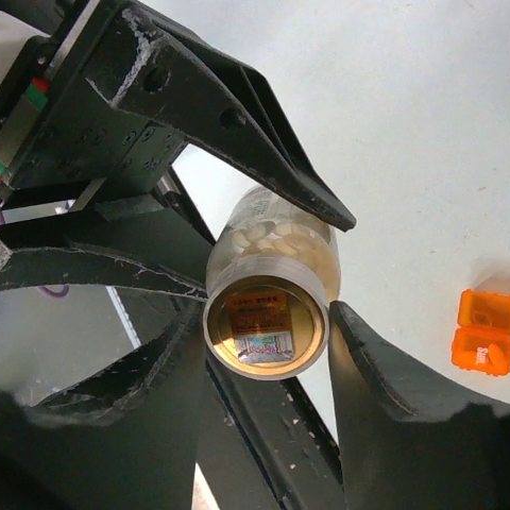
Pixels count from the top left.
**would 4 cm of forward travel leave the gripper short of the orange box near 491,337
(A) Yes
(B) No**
(A)

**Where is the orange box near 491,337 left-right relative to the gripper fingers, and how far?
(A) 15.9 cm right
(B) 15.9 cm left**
(A)

